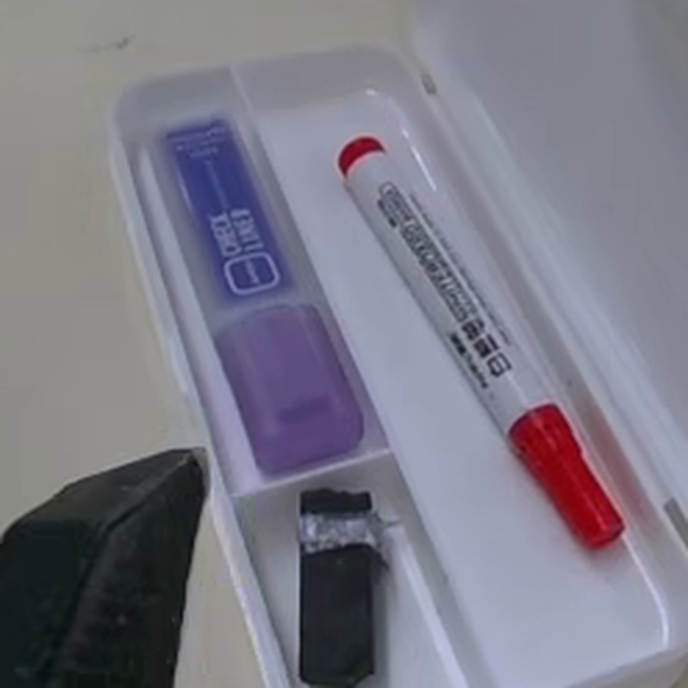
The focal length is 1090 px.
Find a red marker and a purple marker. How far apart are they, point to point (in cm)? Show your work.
Red marker: pixel (517, 392), depth ≈ 25.8 cm
Purple marker: pixel (276, 348), depth ≈ 26.0 cm
Offset in the image plane ≈ 5.8 cm
Depth offset = 26.0 − 25.8 = 0.2 cm
Distance = √(offset in the image plane² + depth offset²) = √(5.8² + 0.2²) = 5.8 cm
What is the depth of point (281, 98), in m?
0.326
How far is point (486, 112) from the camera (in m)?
0.315
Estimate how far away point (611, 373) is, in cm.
26.5
